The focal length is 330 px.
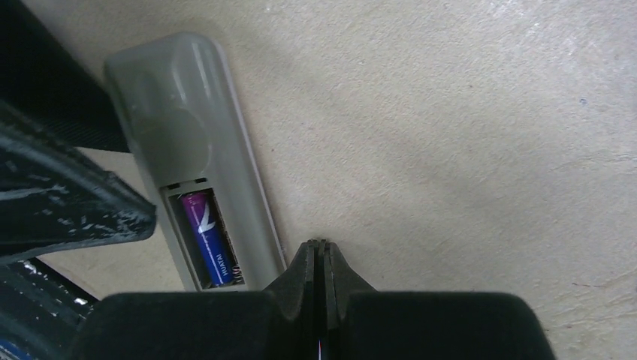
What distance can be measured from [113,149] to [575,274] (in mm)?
211

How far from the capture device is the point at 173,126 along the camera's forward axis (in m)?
0.128

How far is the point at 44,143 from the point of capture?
78 millimetres

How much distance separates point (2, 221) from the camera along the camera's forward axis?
8.5 centimetres

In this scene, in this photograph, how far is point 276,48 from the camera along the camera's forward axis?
0.133m

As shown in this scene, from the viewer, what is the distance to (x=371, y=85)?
13.2 centimetres

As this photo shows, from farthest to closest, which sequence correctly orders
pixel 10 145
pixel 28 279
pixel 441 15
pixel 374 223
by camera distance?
pixel 28 279 > pixel 374 223 > pixel 441 15 > pixel 10 145

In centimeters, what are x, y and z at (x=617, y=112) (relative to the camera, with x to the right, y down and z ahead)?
(11.1, -2.7, 12.2)

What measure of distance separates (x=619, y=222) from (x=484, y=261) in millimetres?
55

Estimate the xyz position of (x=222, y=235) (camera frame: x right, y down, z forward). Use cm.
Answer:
(-4.4, 2.2, 14.1)

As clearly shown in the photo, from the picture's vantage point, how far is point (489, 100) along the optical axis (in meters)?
0.127

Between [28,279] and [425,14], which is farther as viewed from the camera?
[28,279]

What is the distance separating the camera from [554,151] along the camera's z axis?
12.9cm

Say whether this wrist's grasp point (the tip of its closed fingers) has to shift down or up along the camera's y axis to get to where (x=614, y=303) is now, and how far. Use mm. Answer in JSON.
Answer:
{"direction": "down", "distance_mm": 27}

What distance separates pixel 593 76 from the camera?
4.74 inches

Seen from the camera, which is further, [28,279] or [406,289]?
[28,279]

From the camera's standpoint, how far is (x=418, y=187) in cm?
14.0

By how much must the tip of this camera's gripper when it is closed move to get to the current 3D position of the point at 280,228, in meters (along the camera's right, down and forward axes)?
(-0.019, -0.005, 0.007)

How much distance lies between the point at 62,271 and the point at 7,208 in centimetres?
12.5

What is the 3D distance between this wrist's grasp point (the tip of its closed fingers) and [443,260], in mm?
57

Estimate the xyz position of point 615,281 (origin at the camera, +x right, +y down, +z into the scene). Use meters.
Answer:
(0.127, 0.042, 0.140)

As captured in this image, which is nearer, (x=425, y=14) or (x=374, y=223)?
(x=425, y=14)

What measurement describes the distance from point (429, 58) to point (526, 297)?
11.5 centimetres

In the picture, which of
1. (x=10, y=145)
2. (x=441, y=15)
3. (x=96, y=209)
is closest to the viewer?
(x=10, y=145)

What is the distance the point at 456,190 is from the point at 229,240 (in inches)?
3.94

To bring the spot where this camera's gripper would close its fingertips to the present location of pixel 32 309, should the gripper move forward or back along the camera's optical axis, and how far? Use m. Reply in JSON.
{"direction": "forward", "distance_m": 0.040}

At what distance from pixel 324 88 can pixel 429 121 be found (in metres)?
0.045
